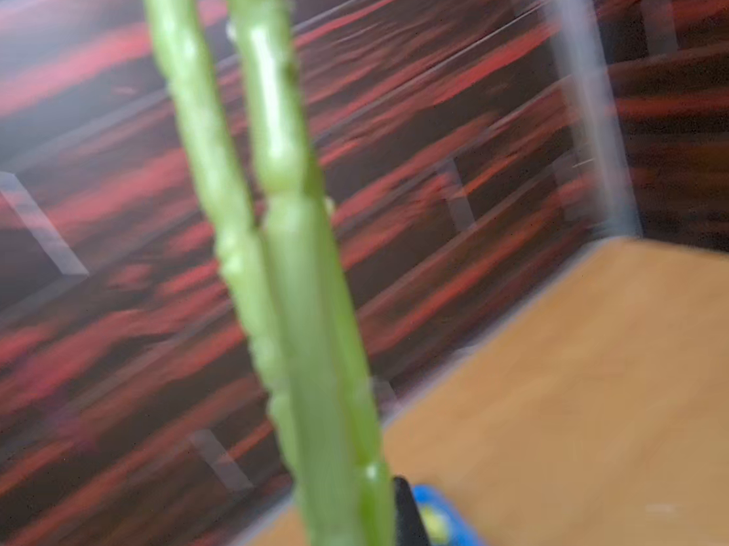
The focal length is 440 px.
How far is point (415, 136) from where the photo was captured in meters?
0.571

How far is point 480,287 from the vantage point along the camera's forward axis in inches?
26.59

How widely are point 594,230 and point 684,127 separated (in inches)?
8.11

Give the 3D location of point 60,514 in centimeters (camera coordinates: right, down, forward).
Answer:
(-33.0, 24.4, 49.2)

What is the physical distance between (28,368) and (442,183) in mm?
514

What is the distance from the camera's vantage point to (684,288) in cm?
58.3

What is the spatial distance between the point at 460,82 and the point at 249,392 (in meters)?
0.467

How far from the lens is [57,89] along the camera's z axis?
0.405 metres

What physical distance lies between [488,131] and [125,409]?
0.564 meters

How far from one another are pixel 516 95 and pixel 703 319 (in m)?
0.360

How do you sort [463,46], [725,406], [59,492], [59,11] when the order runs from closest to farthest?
[59,11] < [725,406] < [59,492] < [463,46]

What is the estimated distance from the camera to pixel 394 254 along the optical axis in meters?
0.598

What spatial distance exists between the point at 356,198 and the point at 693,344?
1.404ft

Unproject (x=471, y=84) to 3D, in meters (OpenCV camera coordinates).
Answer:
(0.146, -0.242, 0.587)

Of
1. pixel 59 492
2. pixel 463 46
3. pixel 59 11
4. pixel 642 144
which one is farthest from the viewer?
pixel 642 144

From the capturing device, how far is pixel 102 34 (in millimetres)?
410

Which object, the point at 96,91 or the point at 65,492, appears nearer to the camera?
the point at 96,91

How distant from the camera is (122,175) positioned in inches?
17.47

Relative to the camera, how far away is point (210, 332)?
0.518 metres

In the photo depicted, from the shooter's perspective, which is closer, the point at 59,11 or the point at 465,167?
the point at 59,11

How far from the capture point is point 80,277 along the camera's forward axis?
1.471 feet

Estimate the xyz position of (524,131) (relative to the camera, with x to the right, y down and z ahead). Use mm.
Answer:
(237, -198, 642)

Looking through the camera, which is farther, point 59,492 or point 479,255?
point 479,255
